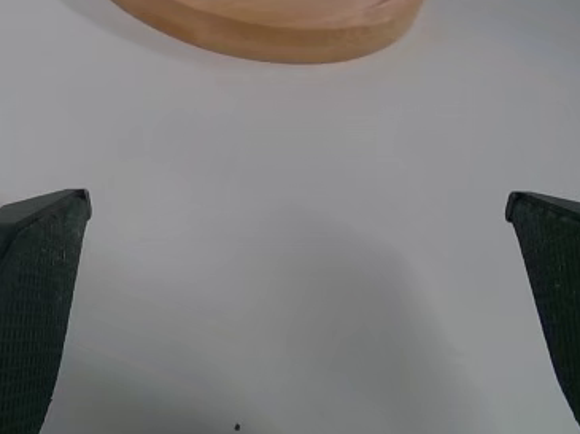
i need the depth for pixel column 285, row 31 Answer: 7.1 inches
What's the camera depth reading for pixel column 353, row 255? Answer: 5.5 inches
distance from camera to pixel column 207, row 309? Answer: 4.8 inches
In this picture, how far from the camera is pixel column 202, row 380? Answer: 4.5 inches
